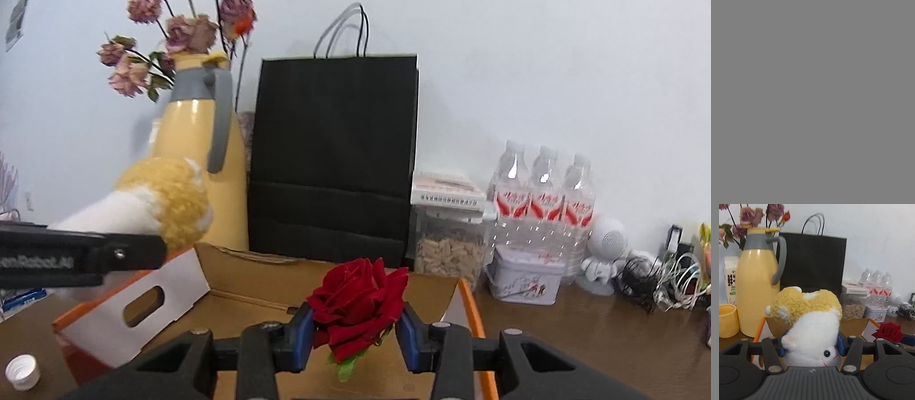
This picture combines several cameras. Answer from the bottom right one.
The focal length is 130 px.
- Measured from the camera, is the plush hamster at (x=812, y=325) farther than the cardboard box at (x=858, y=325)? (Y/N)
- N.
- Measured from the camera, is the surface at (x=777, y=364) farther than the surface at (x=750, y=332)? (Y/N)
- N.
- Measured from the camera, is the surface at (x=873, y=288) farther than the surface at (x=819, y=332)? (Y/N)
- Y.
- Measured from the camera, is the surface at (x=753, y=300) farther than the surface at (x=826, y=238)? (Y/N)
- N.
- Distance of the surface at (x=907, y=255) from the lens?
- 23 in.
